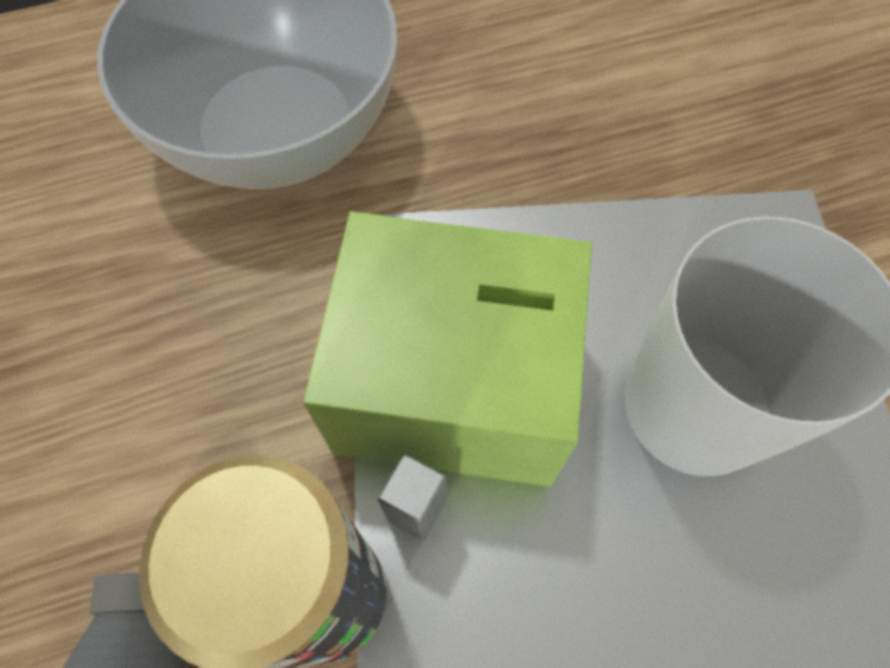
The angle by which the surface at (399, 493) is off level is 0°.
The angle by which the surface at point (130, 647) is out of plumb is 55°.
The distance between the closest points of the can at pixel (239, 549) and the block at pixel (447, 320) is 3 cm.
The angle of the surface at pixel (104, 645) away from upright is 64°.
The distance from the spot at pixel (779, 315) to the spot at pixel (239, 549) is 24 cm.
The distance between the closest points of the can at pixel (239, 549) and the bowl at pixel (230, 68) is 16 cm.
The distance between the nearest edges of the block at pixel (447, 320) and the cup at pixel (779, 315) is 3 cm.
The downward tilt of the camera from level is 66°.
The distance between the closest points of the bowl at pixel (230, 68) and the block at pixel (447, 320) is 5 cm.
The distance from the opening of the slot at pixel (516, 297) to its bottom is 1 cm.
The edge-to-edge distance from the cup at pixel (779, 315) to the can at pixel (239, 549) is 12 cm.
